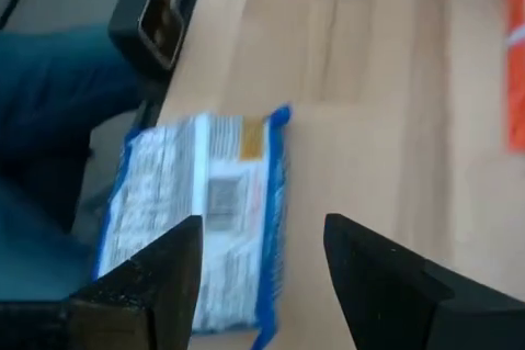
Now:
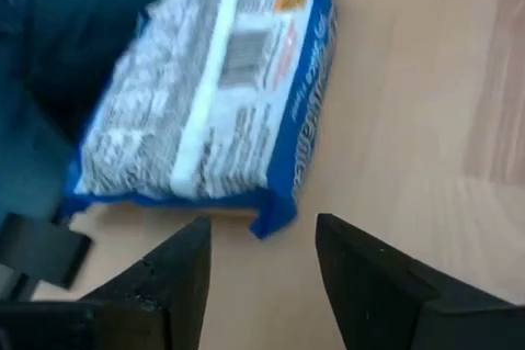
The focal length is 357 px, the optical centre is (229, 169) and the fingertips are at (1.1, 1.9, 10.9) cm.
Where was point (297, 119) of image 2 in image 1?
[271, 257]
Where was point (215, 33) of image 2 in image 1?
[194, 181]
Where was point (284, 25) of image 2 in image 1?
[250, 174]
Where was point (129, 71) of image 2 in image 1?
[124, 209]
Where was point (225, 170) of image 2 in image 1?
[223, 313]
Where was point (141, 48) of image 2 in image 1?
[130, 184]
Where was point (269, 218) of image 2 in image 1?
[261, 340]
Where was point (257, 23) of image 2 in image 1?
[227, 172]
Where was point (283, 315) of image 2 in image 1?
out of view
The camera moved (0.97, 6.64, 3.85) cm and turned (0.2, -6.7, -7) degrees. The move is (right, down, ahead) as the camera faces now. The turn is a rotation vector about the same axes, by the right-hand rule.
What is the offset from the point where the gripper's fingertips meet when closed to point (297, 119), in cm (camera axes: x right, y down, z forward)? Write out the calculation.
Same point in image 1: (271, 257)
Lens distortion: small
Without the rotation = (271, 257) rotated by (-0.2, 6.7, 7) degrees = (303, 267)
Shift in y = 267 - 119 = 148 px
Pixels from centre = 267 - 169 = 98 px
Depth = (focal length * move down - pixels from centre * move ahead) / shift = (357 * 6.64 - 98 * 3.85) / 148 = (2370.48 - 377.3) / 148 = 1993.18 / 148 = 13.5 cm
Right of the camera = (x - centre x) * depth / focal length = (297 - 229) * 13.5 / 357 = 2.6 cm
Down from the camera = (y - centre y) * depth / focal length = (119 - 169) * 13.5 / 357 = -1.9 cm
Offset = (right, down, depth) - fingertips = (2.6, -1.9, 13.5) - (1.1, 1.9, 10.9) = (1.5, -3.8, 2.6) cm
Between the fingers? no
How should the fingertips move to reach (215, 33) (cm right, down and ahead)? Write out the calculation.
Same point in image 1: (194, 181)
Lens distortion: small
Without the rotation = (194, 181) rotated by (-0.2, 6.7, 7) degrees = (234, 180)
Shift in y = 180 - 33 = 147 px
Pixels from centre = 180 - 169 = 11 px
Depth = (focal length * move down - pixels from centre * move ahead) / shift = (357 * 6.64 - 11 * 3.85) / 147 = (2370.48 - 42.35) / 147 = 2328.13 / 147 = 15.8 cm
Right of the camera = (x - centre x) * depth / focal length = (215 - 229) * 15.8 / 357 = -0.6 cm
Down from the camera = (y - centre y) * depth / focal length = (33 - 169) * 15.8 / 357 = -6.0 cm
Offset = (right, down, depth) - fingertips = (-0.6, -6.0, 15.8) - (1.1, 1.9, 10.9) = (-1.7, -7.9, 4.9) cm
Between the fingers? no
